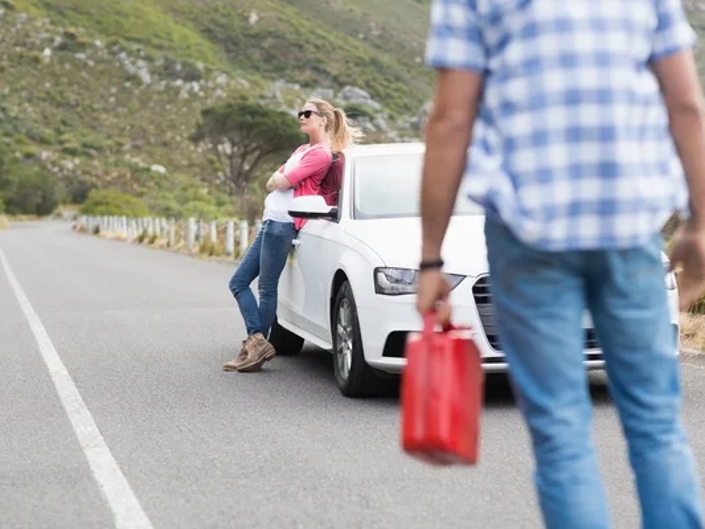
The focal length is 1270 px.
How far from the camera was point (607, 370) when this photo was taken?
10.2 ft

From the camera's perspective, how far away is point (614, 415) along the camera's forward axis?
6.74m

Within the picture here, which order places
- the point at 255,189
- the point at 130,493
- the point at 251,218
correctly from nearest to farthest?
the point at 130,493
the point at 251,218
the point at 255,189

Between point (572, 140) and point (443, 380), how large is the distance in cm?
63

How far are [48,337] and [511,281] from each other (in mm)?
8987

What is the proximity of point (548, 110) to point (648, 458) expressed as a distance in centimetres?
87

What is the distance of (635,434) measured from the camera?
304 cm

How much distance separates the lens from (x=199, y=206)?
5428 cm

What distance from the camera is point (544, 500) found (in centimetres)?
296

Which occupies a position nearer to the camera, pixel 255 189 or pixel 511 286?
pixel 511 286

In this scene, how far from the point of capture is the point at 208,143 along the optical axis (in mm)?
66770

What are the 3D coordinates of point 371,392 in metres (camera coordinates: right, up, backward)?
(0.11, -0.75, -7.45)

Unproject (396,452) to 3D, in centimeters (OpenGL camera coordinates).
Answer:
(20, -87, -586)

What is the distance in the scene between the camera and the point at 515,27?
2863 mm

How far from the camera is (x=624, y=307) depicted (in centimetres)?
295

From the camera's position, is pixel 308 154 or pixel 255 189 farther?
pixel 255 189

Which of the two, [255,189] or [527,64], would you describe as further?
[255,189]

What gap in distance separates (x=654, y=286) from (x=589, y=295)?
152 mm

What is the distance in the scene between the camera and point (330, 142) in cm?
868

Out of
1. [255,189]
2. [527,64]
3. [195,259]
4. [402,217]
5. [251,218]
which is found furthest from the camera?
[255,189]

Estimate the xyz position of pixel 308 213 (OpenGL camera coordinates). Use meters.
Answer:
(-0.27, 0.32, -7.94)

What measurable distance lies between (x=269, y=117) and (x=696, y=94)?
61.2 metres

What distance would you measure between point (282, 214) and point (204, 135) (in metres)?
58.0
